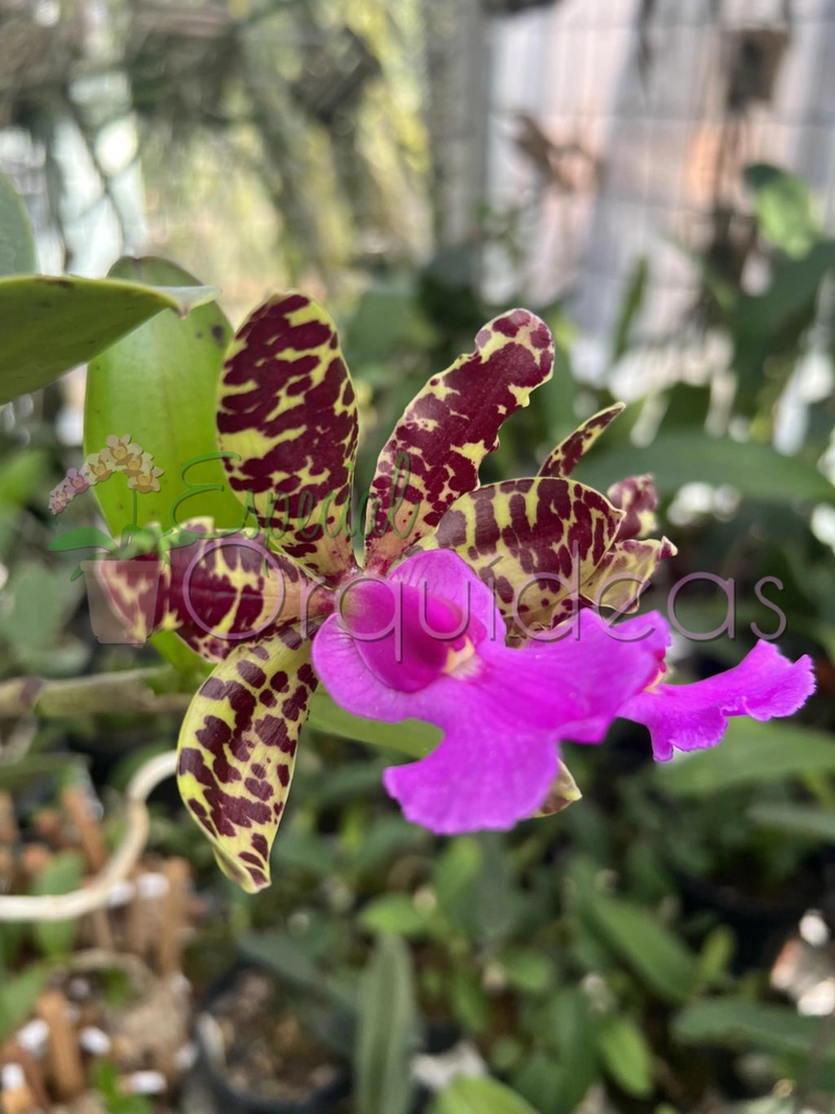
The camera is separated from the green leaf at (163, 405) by 221 mm.
